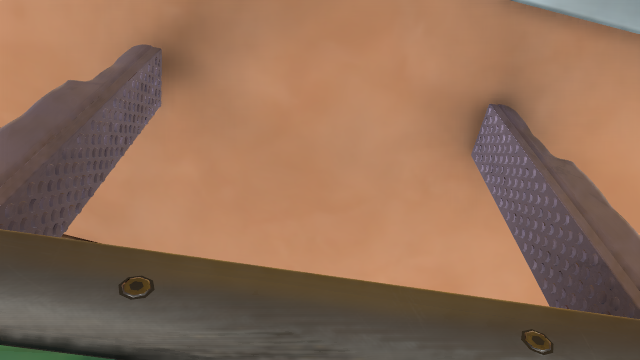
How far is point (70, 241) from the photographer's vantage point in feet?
0.255

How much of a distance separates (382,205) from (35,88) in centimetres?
16.1

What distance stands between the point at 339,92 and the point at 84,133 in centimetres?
10.5

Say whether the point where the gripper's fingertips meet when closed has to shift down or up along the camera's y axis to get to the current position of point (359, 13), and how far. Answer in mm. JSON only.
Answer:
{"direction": "up", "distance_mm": 32}

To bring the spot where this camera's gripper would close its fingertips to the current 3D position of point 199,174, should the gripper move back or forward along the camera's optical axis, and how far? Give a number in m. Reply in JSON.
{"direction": "forward", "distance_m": 0.030}

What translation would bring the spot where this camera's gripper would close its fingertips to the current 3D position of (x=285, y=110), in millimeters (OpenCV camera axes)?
(-16, 1, 10)

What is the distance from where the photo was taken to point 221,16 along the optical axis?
7.86 inches

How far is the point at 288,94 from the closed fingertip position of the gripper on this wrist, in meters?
0.017

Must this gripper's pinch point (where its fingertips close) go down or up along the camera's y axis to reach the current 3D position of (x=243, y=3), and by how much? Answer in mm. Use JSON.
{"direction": "up", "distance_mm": 37}

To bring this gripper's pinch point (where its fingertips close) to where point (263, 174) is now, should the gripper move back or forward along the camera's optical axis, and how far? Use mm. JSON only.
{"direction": "forward", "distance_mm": 26}

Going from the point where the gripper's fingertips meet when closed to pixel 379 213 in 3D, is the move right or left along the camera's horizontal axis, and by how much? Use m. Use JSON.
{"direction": "right", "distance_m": 0.026}

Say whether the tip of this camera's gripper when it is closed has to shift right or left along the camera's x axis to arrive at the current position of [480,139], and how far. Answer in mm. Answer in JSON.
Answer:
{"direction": "right", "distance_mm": 63}

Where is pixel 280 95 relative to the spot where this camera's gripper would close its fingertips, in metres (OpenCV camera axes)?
(-0.018, -0.005, 0.007)

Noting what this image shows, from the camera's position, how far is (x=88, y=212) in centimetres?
25.3

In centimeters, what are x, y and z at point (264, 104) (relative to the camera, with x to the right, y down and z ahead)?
(-2.3, -3.2, 21.6)

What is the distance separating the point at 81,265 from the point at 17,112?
0.191m

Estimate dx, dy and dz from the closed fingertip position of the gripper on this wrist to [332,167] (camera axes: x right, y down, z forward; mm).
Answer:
(4, 25, 21)

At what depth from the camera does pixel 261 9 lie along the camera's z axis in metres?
0.197

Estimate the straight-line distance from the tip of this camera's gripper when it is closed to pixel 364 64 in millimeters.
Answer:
22

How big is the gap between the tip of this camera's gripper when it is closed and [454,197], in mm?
73
